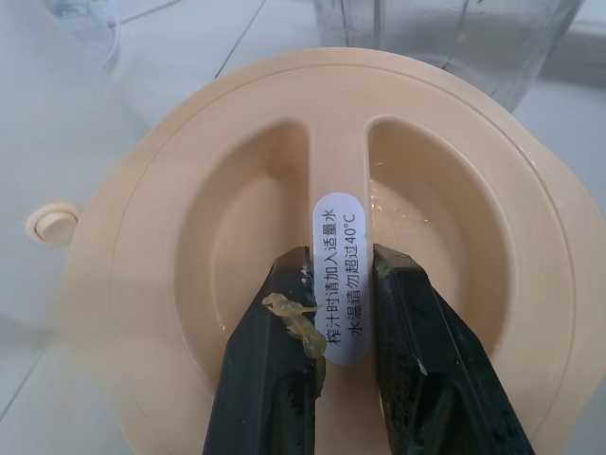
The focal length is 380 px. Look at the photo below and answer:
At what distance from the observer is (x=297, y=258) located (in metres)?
0.091

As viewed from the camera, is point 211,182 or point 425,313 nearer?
point 425,313

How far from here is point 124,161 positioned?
10.8cm

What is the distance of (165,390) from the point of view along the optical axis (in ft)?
0.284

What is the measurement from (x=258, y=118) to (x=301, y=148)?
0.015 m

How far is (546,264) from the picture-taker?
0.312 feet

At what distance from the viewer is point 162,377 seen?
8.7cm

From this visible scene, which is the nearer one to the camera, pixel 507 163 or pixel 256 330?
pixel 256 330

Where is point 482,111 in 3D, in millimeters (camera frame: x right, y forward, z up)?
(55, 112, 35)

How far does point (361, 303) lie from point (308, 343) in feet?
0.076

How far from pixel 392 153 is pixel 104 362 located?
0.323ft

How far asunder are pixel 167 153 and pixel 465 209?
0.089m

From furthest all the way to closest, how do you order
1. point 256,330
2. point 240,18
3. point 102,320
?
1. point 240,18
2. point 102,320
3. point 256,330

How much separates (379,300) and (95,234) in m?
0.077

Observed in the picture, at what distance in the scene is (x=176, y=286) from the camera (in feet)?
0.314

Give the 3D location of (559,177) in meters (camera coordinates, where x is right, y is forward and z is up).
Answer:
(0.073, 0.104, 0.014)

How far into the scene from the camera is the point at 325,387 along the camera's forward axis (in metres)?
0.083

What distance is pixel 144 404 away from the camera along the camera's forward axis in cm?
8.6

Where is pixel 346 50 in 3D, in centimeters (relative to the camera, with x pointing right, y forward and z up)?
(1.4, 11.9, 5.7)

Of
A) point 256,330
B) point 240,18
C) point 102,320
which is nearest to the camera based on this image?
point 256,330

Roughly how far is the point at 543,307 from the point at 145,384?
9.8 cm

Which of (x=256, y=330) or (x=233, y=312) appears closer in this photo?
(x=256, y=330)

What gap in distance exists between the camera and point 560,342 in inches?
3.47
